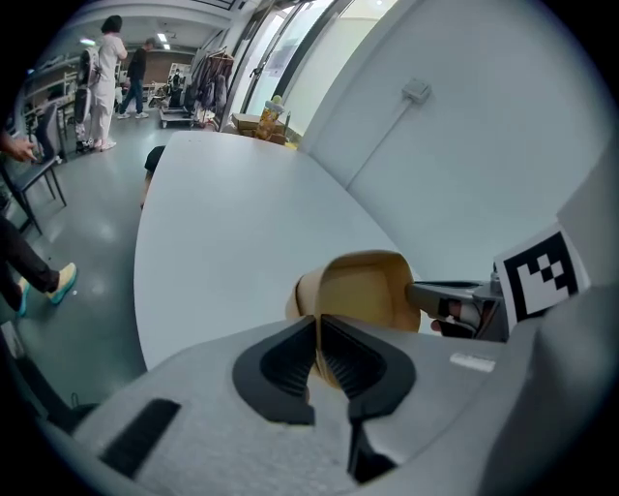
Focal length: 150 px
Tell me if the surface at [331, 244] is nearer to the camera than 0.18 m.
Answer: No
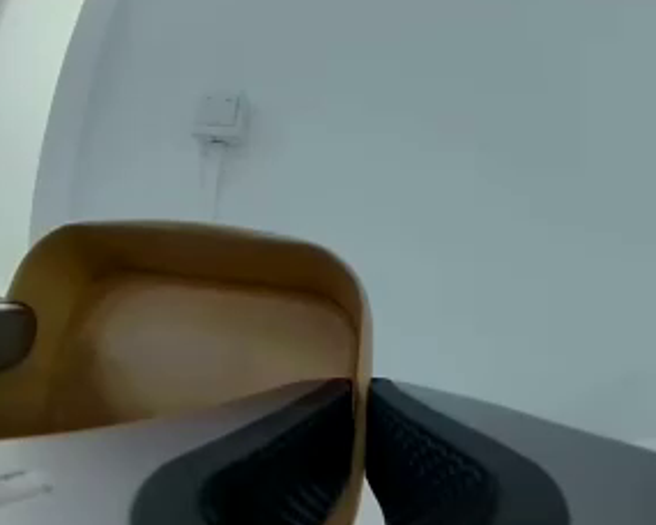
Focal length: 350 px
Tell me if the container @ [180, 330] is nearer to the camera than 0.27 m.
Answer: Yes
